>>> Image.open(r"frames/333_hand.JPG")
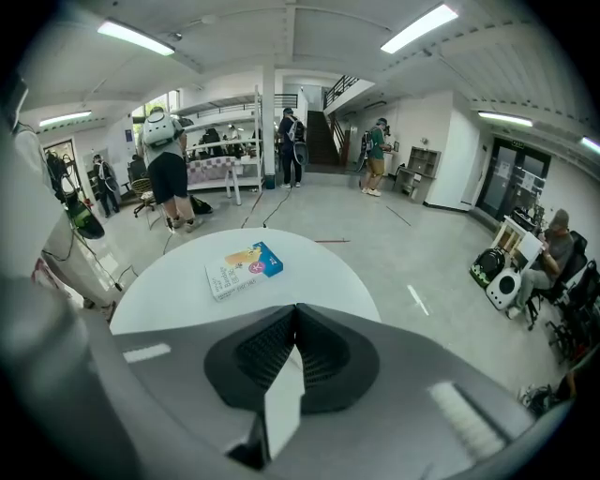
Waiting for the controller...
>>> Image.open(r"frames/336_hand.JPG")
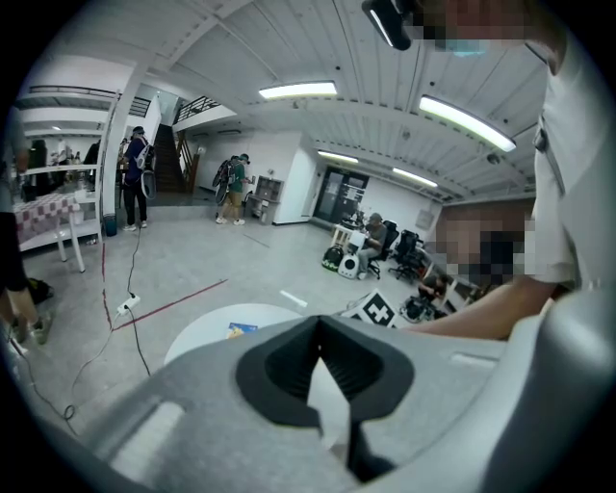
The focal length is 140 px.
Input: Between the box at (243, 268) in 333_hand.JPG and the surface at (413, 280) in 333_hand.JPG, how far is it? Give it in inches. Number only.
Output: 54.4
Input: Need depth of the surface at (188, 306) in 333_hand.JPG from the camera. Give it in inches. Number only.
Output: 7.6
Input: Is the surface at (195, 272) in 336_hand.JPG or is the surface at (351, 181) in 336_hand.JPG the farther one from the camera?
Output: surface at (351, 181) in 336_hand.JPG
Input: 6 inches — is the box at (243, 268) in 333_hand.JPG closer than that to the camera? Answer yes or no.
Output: no
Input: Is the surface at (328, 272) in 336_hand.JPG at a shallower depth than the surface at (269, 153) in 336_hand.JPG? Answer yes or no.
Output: yes
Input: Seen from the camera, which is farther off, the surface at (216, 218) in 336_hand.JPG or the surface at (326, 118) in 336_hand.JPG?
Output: surface at (216, 218) in 336_hand.JPG
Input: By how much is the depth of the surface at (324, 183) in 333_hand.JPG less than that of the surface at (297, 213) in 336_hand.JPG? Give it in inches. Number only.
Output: 61.3
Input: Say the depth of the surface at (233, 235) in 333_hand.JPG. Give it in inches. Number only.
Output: 14.2
